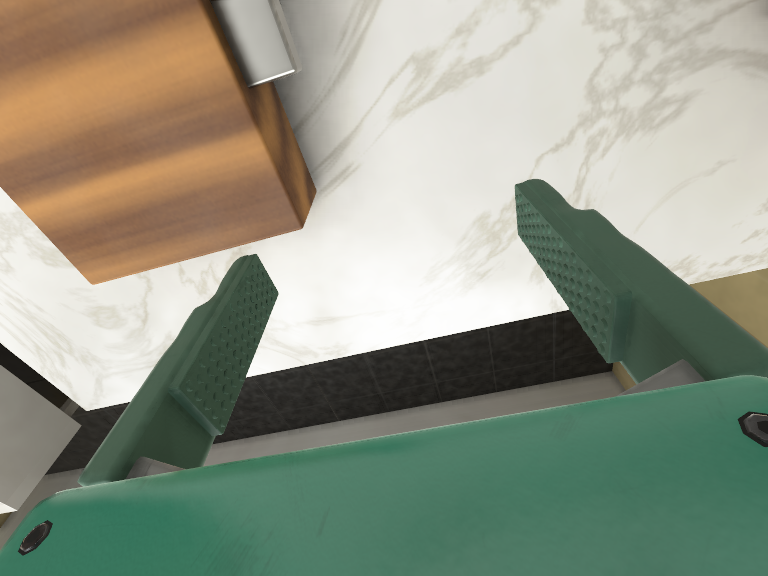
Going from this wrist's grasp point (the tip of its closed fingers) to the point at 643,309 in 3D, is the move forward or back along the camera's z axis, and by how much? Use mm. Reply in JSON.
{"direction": "back", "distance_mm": 74}

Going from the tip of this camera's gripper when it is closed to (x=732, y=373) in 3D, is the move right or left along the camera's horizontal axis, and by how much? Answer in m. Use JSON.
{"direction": "right", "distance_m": 0.053}

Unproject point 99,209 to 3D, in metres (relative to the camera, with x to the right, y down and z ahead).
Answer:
(-0.151, -0.042, 0.188)

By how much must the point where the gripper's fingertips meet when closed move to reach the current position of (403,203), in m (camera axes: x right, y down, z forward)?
(0.013, -0.042, 0.105)

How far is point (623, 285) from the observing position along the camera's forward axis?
0.076 meters

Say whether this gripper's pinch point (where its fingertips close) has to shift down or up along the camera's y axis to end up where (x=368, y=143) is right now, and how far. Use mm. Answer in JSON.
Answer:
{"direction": "up", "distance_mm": 74}

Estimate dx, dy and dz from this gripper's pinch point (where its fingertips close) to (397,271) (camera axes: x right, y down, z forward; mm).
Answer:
(10, 5, 138)

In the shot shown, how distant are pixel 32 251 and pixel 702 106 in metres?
0.471

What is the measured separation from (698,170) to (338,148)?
243mm

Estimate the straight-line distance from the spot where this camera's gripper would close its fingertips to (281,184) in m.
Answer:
0.074

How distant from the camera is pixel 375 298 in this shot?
0.299 m

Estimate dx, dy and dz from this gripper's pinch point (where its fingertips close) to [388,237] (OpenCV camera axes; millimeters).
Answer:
(3, -20, 120)

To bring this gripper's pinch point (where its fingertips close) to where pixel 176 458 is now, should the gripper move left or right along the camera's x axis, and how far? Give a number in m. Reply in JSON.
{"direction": "left", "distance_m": 0.053}

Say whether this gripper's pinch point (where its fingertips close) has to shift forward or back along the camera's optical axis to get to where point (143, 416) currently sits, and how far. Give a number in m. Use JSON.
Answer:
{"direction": "back", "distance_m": 0.061}

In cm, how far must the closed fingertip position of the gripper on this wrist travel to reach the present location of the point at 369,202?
11.3

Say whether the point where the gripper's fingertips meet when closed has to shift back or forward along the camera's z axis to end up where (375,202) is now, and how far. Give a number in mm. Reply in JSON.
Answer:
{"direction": "forward", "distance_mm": 104}

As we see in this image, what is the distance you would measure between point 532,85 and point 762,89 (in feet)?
0.457

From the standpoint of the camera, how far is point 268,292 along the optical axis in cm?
14.8

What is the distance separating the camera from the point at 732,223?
10.38 inches

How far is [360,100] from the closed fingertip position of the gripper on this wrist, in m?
0.116
